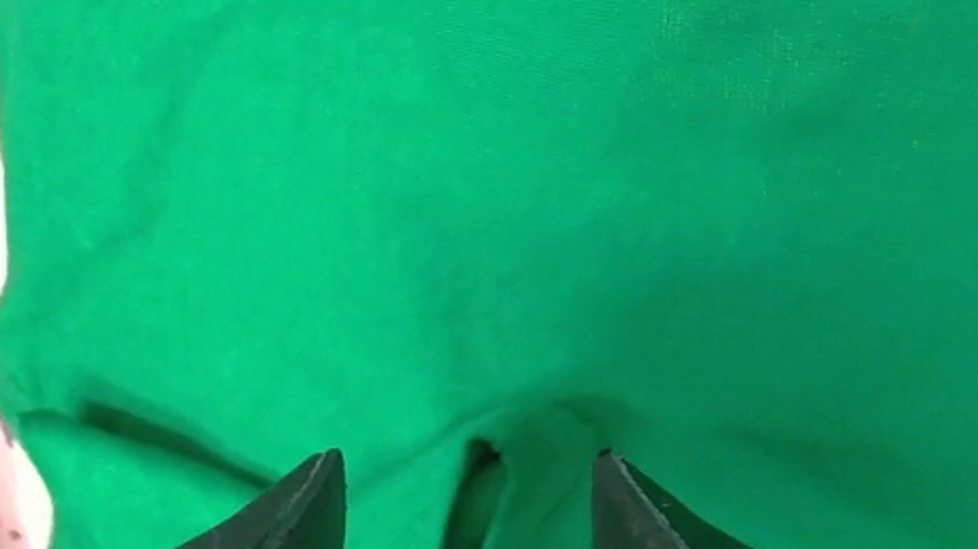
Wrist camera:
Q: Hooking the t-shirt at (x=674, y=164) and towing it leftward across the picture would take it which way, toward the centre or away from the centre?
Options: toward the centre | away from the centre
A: toward the centre
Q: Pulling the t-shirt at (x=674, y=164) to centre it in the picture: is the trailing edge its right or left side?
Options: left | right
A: right
